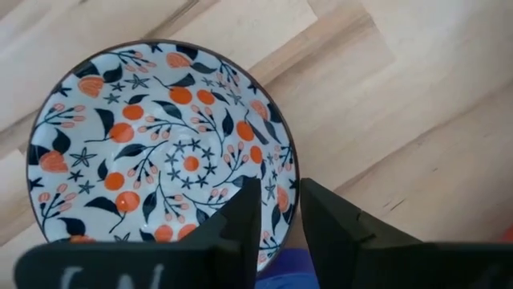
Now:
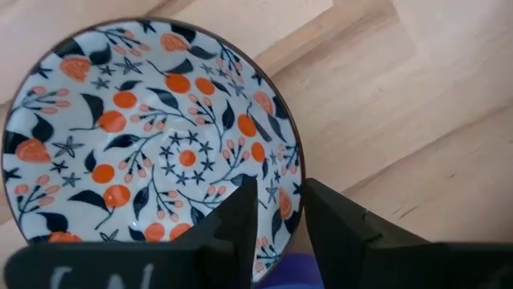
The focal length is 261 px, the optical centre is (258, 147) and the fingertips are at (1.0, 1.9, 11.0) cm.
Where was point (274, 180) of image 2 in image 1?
[272, 178]
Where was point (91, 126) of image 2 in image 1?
[103, 137]
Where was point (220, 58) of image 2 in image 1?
[219, 72]
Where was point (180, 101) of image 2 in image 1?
[183, 112]
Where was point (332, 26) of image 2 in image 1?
[318, 38]
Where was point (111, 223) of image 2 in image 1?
[124, 226]
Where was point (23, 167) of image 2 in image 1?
[45, 176]
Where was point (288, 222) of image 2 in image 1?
[286, 215]
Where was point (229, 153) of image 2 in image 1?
[230, 157]
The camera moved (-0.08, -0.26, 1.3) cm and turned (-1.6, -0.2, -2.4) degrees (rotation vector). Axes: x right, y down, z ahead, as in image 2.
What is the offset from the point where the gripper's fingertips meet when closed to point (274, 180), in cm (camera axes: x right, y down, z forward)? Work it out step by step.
Same point in image 1: (272, 178)
Lens distortion: small
Corrected for the turn = (272, 178) rotated by (1.6, 0.2, 2.4) degrees = (272, 171)
Parallax in y = 171 - 180 = -9 px, too small to triangulate
Estimated depth ~ 11.3 cm
Right of the camera = (x - centre x) * depth / focal length = (274 - 258) * 11.3 / 261 = 0.7 cm
Down from the camera = (y - centre y) * depth / focal length = (180 - 147) * 11.3 / 261 = 1.4 cm
Offset = (right, down, depth) - fingertips = (0.7, 1.4, 11.3) - (1.0, 1.9, 11.0) = (-0.3, -0.5, 0.3) cm
Would closing now pinch that exact spot? yes
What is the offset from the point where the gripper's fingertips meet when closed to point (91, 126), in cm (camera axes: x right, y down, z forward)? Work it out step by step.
Same point in image 1: (103, 137)
Lens distortion: small
Corrected for the turn = (103, 137) rotated by (1.6, 0.2, 2.4) degrees = (105, 123)
Parallax in x = 105 - 91 = 14 px
Pixels from centre = 105 - 258 = -153 px
Depth = (focal length * move right - pixels from centre * move ahead) / parallax = (261 * (-0.08) - (-153) * 1.3) / 14 = (-20.88 - (-198.9)) / 14 = 178.02 / 14 = 12.7 cm
Right of the camera = (x - centre x) * depth / focal length = (91 - 258) * 12.7 / 261 = -8.1 cm
Down from the camera = (y - centre y) * depth / focal length = (126 - 147) * 12.7 / 261 = -1.0 cm
Offset = (right, down, depth) - fingertips = (-8.1, -1.0, 12.7) - (1.0, 1.9, 11.0) = (-9.1, -2.9, 1.7) cm
Would closing now pinch that exact spot? no
